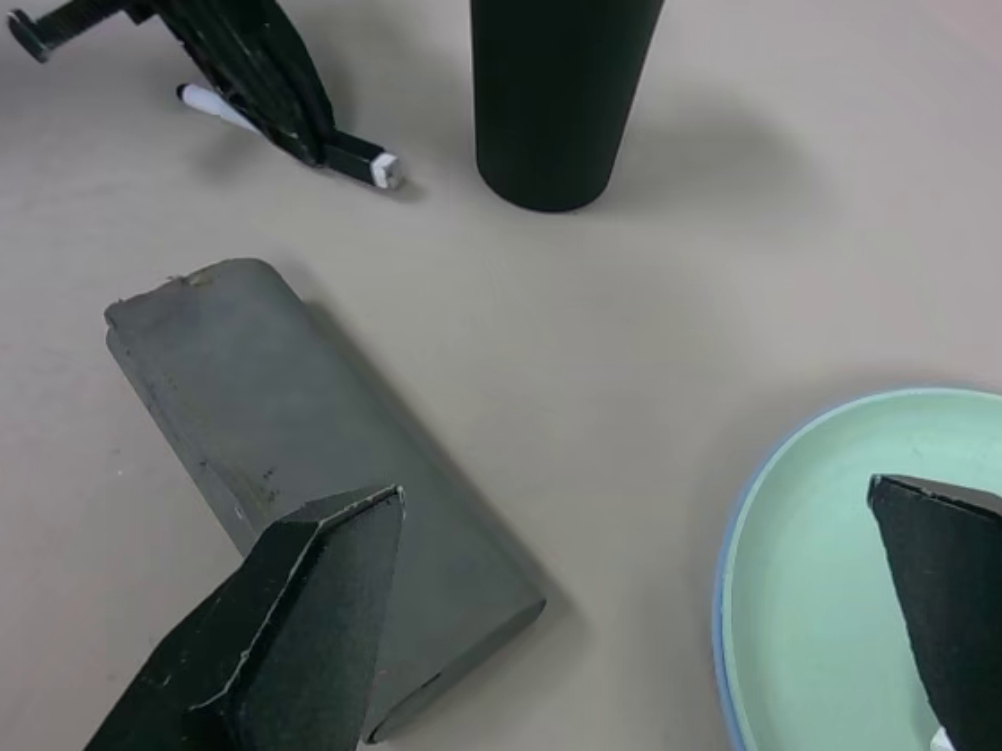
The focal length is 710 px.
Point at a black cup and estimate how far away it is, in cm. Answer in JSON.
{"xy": [558, 63], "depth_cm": 24.5}
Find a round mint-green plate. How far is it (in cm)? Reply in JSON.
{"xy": [829, 716], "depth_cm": 20.1}
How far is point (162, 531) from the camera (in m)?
0.220
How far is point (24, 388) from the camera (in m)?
0.238
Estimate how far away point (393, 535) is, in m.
0.104
